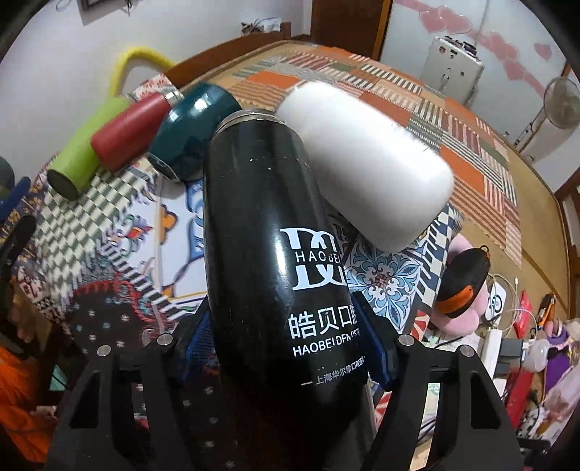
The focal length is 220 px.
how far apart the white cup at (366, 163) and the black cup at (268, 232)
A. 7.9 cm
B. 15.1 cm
A
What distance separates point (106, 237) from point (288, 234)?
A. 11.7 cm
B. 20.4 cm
B
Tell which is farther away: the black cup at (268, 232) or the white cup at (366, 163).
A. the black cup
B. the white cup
B
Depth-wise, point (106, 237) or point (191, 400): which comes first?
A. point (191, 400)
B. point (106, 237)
A
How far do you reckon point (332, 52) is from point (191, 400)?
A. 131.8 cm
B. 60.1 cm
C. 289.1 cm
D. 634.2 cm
A
